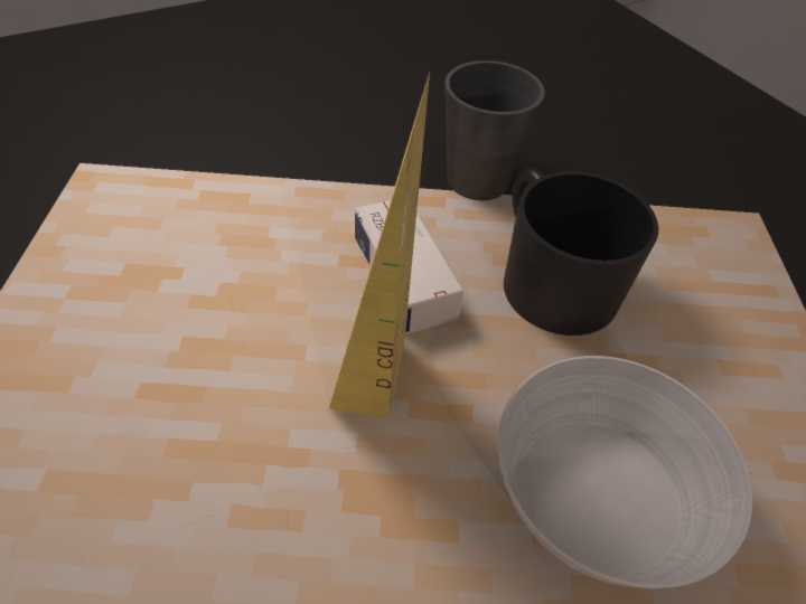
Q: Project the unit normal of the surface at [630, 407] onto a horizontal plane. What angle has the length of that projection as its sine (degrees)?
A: 65 degrees
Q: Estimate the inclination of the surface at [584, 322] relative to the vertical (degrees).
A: 2 degrees
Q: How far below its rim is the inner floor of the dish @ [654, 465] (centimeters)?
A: 4 cm
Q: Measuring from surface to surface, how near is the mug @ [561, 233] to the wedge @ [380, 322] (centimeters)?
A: 8 cm
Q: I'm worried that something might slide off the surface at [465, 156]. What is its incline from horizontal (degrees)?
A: 83 degrees
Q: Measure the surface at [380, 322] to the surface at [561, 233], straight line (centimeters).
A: 20 cm
